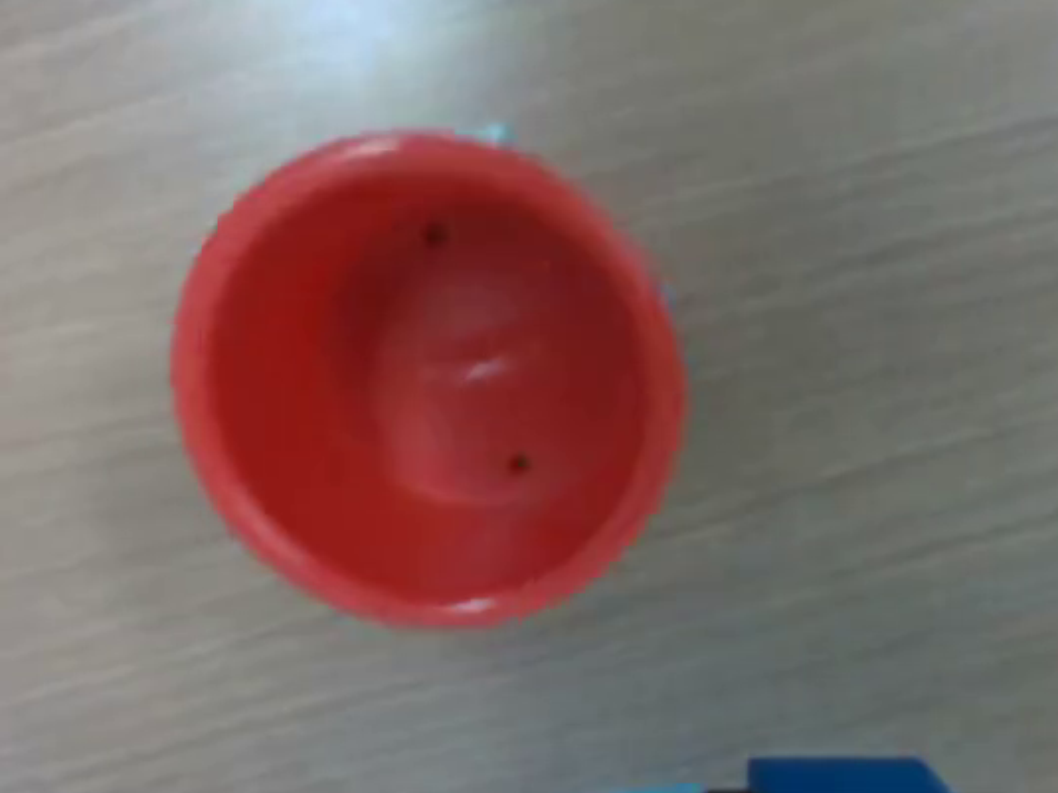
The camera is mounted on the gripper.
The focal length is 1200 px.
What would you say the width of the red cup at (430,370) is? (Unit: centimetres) 9.3
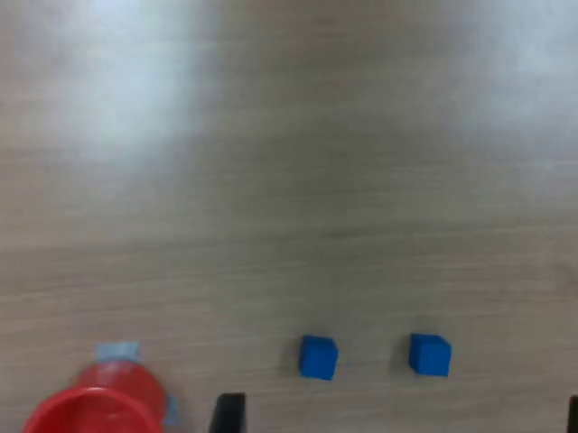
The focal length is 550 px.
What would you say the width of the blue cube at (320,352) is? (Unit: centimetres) 2.9
